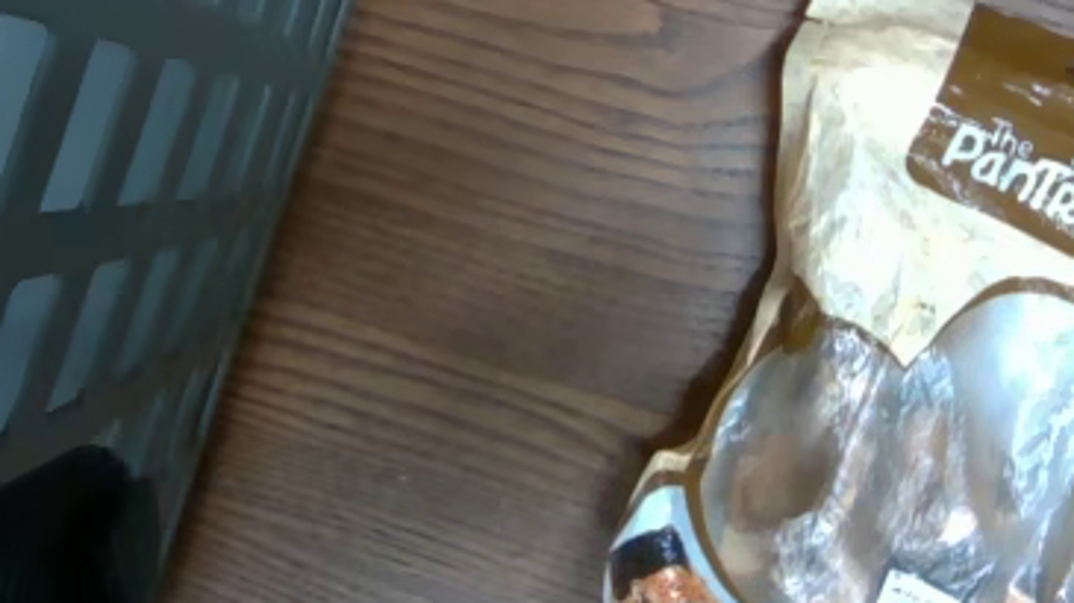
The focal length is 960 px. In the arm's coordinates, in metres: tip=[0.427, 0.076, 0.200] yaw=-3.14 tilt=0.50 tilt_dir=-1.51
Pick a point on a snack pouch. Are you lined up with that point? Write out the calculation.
Snack pouch: pixel (1069, 213)
Spot straight below the gripper: (614, 306)
Error right in the image: about 0.123 m
Error up in the image: about 0.031 m
Image right, in the arm's axes = (cos(yaw), sin(yaw)) = (cos(-3.14), sin(-3.14)) = (-1.000, -0.002)
Image up, in the arm's axes = (-sin(yaw), cos(yaw)) = (0.002, -1.000)
Move = error right * image right + error up * image up = 0.123 * (-1.000, -0.002) + 0.031 * (0.002, -1.000) = (-0.123, -0.031) m
Goal = tip + move = (0.427, 0.076) + (-0.123, -0.031) = (0.304, 0.045) m
Length of the move = sqrt((-0.123)^2 + (-0.031)^2) = 0.127 m
Lined up (within 0.02 m)? 0.127 >= 0.02, so no
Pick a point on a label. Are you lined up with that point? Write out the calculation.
Label: pixel (1060, 130)
Spot straight below the gripper: (614, 306)
Error right in the image: about 0.122 m
Error up in the image: about 0.053 m
Image right, in the arm's axes = (cos(yaw), sin(yaw)) = (cos(-3.14), sin(-3.14)) = (-1.000, -0.002)
Image up, in the arm's axes = (-sin(yaw), cos(yaw)) = (0.002, -1.000)
Move = error right * image right + error up * image up = 0.122 * (-1.000, -0.002) + 0.053 * (0.002, -1.000) = (-0.122, -0.053) m
Goal = tip + move = (0.427, 0.076) + (-0.122, -0.053) = (0.305, 0.023) m
Length of the move = sqrt((-0.122)^2 + (-0.053)^2) = 0.133 m
Lined up (within 0.02 m)? 0.133 >= 0.02, so no
